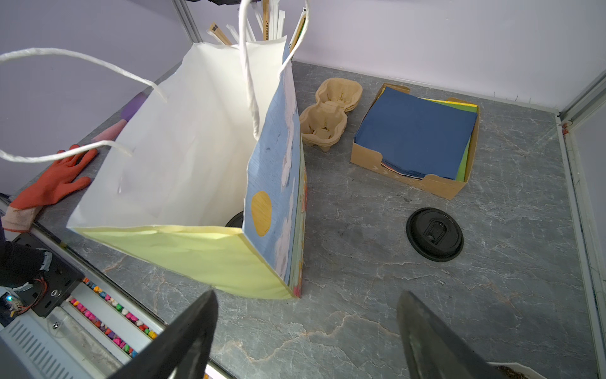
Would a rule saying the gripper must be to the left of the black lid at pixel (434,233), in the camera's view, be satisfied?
yes

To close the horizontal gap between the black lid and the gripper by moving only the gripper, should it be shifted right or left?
right

